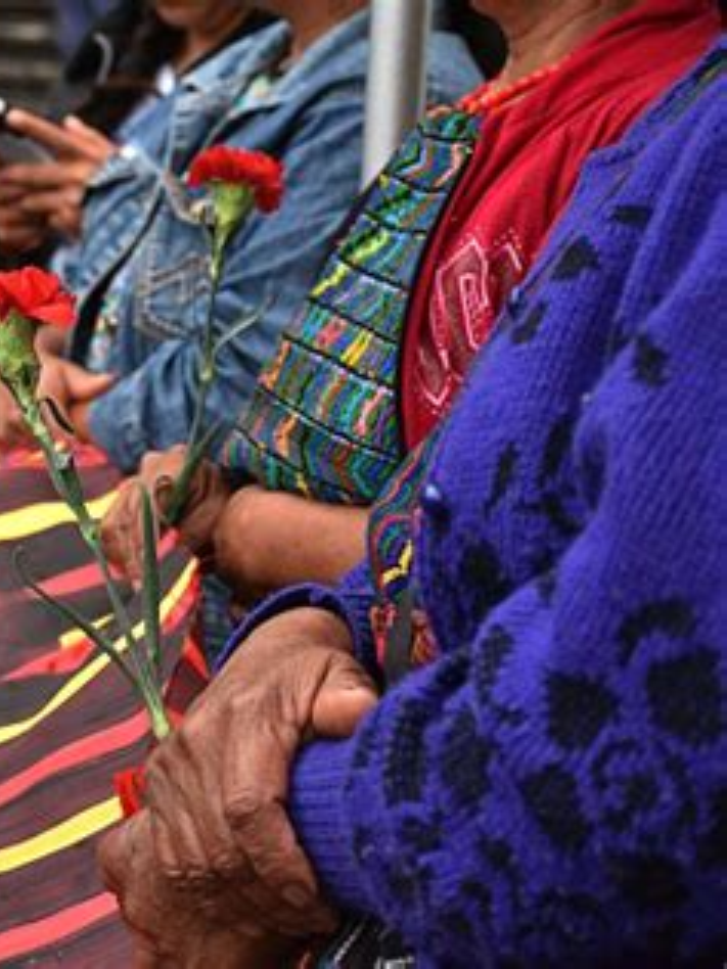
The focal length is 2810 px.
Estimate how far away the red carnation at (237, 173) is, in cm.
256.1
